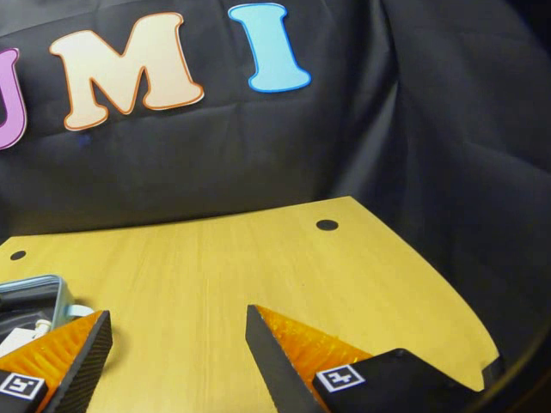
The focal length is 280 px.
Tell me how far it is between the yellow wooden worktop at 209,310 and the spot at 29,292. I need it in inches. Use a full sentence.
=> The distance from the yellow wooden worktop at 209,310 to the spot at 29,292 is 13.8 in.
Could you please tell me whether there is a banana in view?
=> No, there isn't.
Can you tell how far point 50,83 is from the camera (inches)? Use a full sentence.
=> The distance between the camera and point 50,83 comes out to 18.3 in.
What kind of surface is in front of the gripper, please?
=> A light wooden tabletop
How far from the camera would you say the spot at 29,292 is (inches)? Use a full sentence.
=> Seen from the camera, the spot at 29,292 lies at a depth of 13.3 in.
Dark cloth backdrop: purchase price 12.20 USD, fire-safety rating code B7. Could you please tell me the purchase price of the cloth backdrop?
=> 12.20 USD
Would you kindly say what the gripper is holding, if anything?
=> The gripper isn't holding anything.
